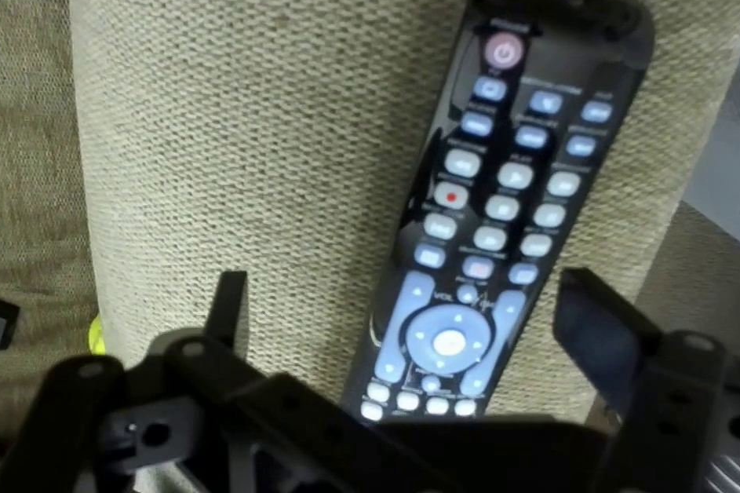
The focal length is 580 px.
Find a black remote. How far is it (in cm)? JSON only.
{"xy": [553, 52], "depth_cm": 14.6}
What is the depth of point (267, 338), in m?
0.219
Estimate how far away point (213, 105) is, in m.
0.193
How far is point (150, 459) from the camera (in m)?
0.114
